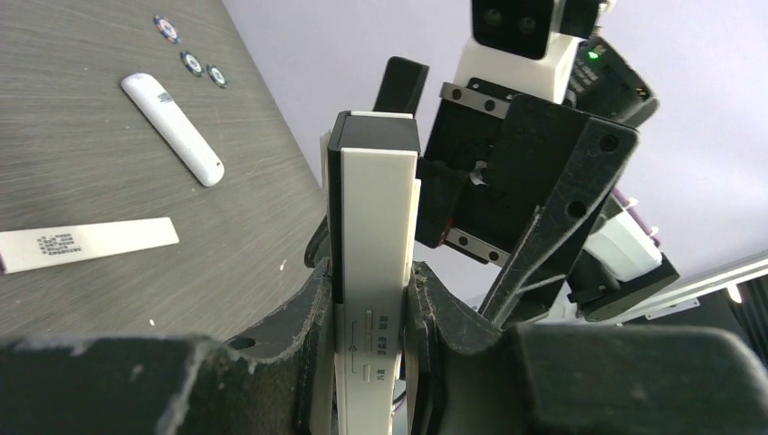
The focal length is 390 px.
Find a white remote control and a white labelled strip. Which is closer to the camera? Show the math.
White remote control: at (142, 86), depth: about 42.3 cm
White labelled strip: at (38, 248), depth: about 27.2 cm
Depths: 27.2 < 42.3
Closer: white labelled strip
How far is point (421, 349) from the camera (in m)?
0.083
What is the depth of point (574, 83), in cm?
24.2
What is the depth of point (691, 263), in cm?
78.5
